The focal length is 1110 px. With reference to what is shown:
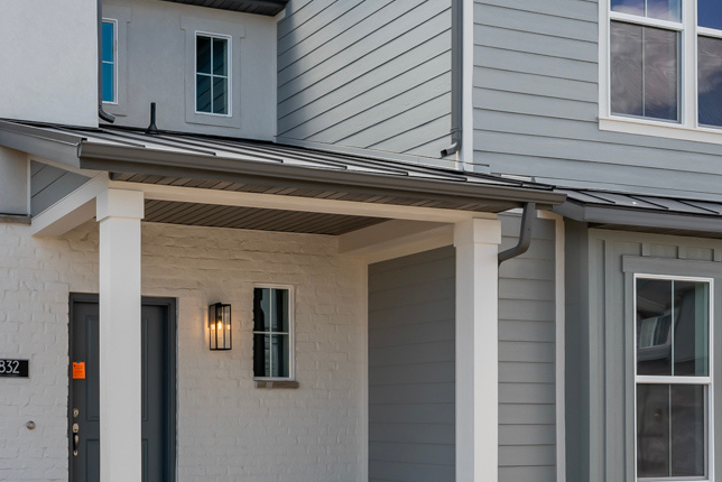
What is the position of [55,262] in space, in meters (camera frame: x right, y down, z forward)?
(-2.22, 0.16, 7.87)

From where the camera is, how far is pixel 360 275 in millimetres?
9445

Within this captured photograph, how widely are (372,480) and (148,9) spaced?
4.64m

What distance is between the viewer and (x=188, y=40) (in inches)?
405

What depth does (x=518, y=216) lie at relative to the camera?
334 inches

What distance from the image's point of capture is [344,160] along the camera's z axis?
26.5 ft

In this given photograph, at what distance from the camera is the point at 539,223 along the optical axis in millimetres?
8615

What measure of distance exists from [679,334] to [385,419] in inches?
92.4

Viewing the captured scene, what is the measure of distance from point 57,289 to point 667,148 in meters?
5.03

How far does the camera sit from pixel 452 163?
8345mm

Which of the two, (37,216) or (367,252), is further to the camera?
(367,252)

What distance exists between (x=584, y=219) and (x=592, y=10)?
1800 mm

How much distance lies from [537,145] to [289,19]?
10.5 feet

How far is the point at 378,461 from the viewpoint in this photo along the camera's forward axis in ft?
30.0

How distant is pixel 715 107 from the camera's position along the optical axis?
9.70 m

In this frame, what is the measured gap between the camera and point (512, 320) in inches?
333

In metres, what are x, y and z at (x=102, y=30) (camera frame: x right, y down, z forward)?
(-2.30, -1.88, 9.68)

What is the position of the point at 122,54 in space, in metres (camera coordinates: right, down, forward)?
(-2.17, -1.70, 9.91)

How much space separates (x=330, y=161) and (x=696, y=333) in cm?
334
